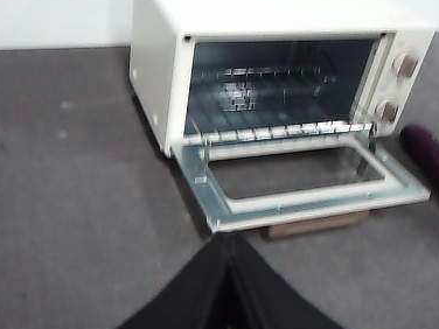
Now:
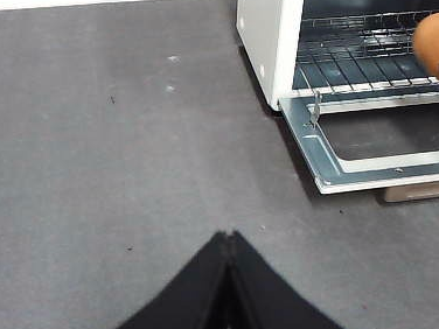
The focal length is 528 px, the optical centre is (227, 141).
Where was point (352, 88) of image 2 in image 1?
[237, 136]
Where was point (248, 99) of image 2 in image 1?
[141, 146]
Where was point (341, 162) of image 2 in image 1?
[229, 203]
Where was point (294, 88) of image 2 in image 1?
[186, 135]
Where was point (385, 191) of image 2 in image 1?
[269, 228]
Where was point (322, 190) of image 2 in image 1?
[214, 229]
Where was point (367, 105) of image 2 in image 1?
[251, 152]
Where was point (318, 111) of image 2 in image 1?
[207, 157]
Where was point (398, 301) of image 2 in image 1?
hidden
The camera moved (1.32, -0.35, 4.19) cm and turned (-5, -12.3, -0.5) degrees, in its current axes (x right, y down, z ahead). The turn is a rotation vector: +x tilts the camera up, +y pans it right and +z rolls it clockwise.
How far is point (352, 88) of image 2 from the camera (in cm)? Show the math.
Same point in image 1: (237, 136)
Lens distortion: small
With the camera's turn undone = (237, 136) rotated by (5, 12.3, 0.5) degrees = (353, 89)
Disparity in x = 353 - 352 = 1 px, too small to triangulate
Depth: about 64.4 cm
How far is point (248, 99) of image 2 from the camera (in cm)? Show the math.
Same point in image 1: (141, 146)
Lens distortion: small
With the camera's turn undone = (141, 146) rotated by (5, 12.3, 0.5) degrees = (255, 100)
Disparity in x = 255 - 248 = 7 px, too small to triangulate
Depth: about 69.0 cm
